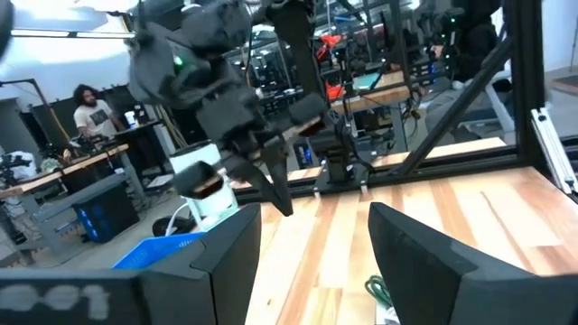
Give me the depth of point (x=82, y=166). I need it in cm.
310.5 centimetres
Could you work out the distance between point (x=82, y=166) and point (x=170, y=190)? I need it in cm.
115.1 centimetres
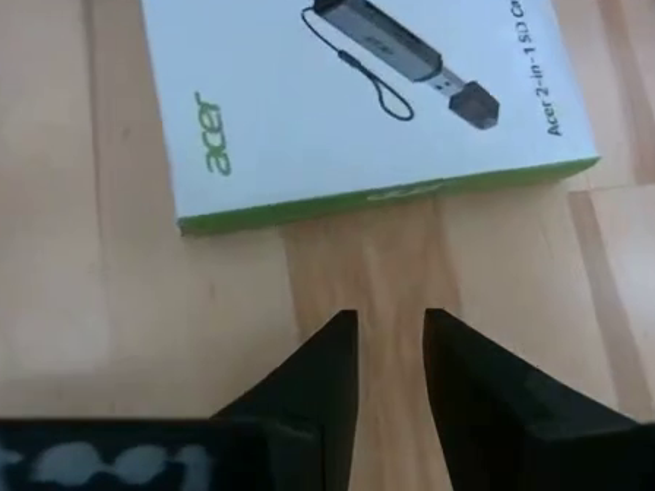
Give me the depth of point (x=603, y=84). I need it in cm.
15.4 centimetres
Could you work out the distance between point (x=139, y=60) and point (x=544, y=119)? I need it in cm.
10.8 centimetres
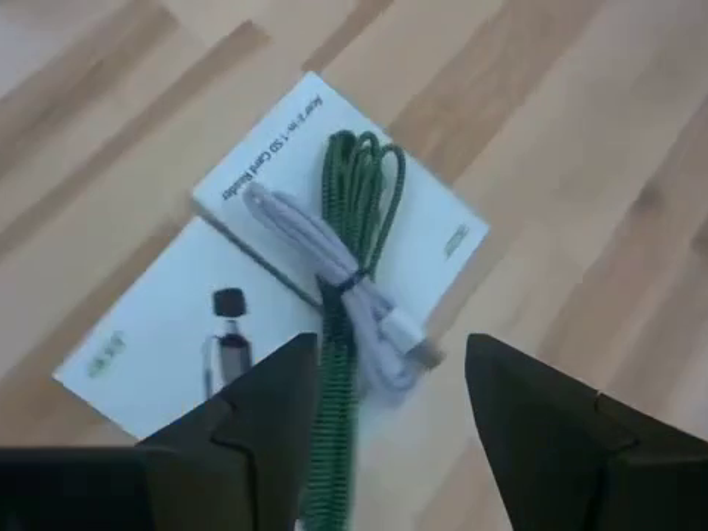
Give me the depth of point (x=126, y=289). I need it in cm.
20.6 centimetres
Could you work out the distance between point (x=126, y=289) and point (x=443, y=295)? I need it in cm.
14.8 centimetres
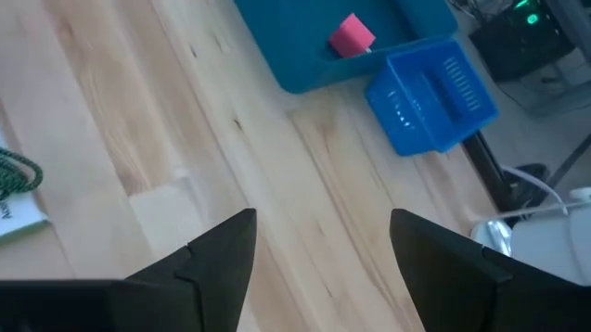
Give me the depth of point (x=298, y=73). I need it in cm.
27.7 centimetres
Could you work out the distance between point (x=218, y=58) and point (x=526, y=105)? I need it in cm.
299.9 centimetres
